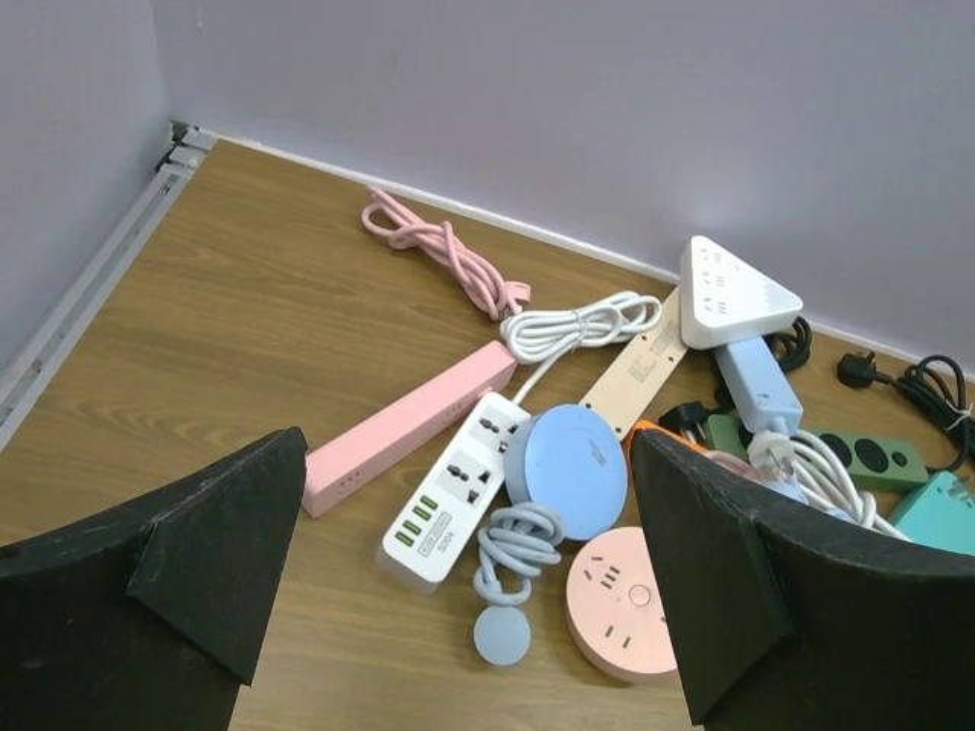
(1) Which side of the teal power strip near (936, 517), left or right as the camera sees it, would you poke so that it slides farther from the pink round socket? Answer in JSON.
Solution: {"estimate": "left"}
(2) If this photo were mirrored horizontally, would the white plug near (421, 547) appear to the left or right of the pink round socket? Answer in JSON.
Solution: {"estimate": "right"}
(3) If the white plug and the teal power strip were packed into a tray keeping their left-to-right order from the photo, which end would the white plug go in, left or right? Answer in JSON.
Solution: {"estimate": "left"}
